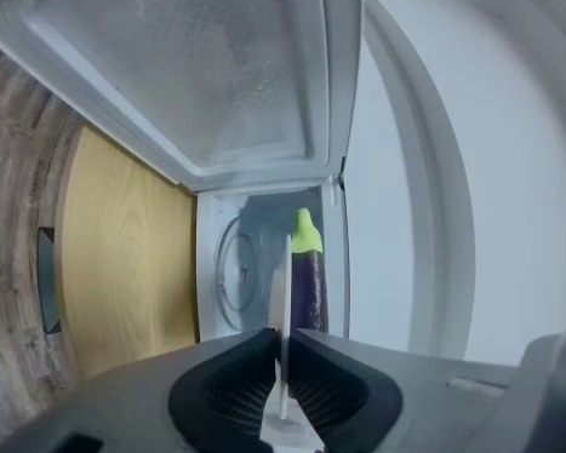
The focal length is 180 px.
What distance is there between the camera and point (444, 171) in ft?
1.953

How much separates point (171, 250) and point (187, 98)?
0.205 m

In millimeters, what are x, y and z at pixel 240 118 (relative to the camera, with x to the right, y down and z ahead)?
(-41, -106, 163)

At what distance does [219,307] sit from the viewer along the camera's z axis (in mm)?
278

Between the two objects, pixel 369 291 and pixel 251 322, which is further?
pixel 369 291

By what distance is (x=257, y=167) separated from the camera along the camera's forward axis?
22.9 cm

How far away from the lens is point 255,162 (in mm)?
227

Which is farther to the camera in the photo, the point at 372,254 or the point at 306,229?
the point at 372,254

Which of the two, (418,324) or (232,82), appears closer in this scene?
(232,82)

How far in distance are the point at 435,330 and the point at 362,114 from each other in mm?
987

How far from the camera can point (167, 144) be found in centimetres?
18.3

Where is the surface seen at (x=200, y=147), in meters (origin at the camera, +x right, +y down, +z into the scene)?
(-0.097, -0.095, 0.199)

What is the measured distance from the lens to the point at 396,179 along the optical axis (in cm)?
66.8

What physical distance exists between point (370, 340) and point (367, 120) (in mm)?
934

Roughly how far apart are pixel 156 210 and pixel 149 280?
97mm

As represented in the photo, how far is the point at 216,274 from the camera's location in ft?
0.921

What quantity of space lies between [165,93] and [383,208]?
2.397ft

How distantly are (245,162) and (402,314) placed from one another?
765mm

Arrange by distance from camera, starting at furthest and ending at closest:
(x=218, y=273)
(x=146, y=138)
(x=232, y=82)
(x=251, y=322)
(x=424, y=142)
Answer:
(x=424, y=142) > (x=251, y=322) > (x=218, y=273) > (x=146, y=138) > (x=232, y=82)

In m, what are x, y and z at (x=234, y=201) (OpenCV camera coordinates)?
(-0.095, -0.050, 0.352)

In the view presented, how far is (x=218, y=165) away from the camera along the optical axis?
0.233 meters

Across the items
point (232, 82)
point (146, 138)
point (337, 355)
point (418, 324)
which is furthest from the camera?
point (418, 324)

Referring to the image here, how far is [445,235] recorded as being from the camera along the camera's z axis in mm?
602
